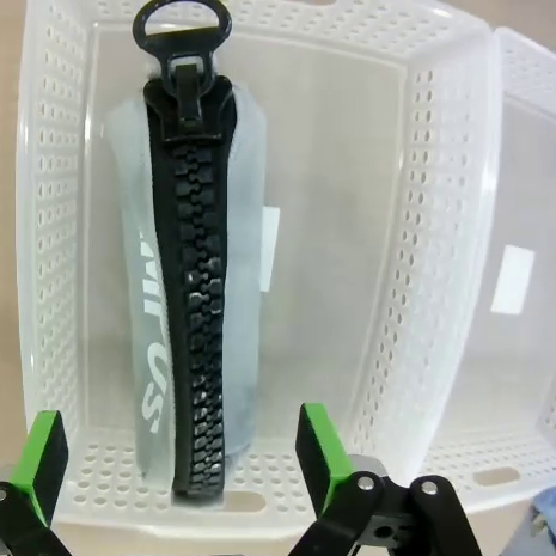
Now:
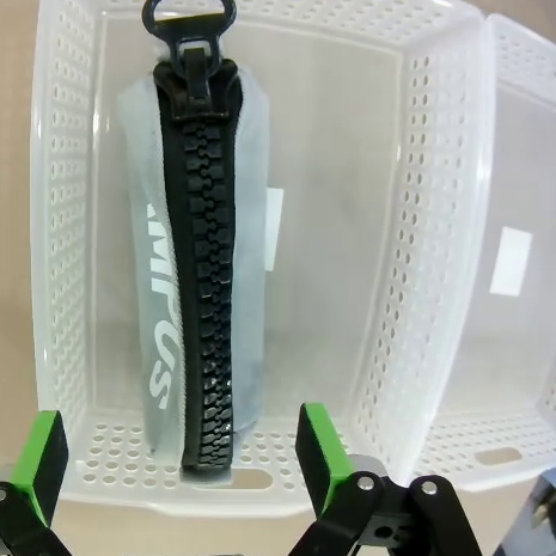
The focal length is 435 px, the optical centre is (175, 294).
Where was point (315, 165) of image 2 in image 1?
[313, 183]
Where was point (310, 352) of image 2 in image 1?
[306, 373]
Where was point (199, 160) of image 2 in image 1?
[189, 185]
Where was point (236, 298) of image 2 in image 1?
[228, 326]
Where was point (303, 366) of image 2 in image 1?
[298, 387]
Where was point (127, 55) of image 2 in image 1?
[120, 68]
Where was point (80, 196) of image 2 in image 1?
[71, 215]
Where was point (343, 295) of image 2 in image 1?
[341, 316]
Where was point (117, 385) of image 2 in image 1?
[110, 405]
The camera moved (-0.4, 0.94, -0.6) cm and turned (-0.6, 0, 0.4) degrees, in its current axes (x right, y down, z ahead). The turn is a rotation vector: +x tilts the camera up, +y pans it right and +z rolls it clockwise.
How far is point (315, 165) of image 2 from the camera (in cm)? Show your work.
Match in image 1: (313, 183)
Lens distortion: too large to triangulate
Depth ≈ 24.3 cm
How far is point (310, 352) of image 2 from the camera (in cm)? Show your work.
Match in image 1: (306, 373)
Lens distortion: too large to triangulate
Depth ≈ 28.0 cm
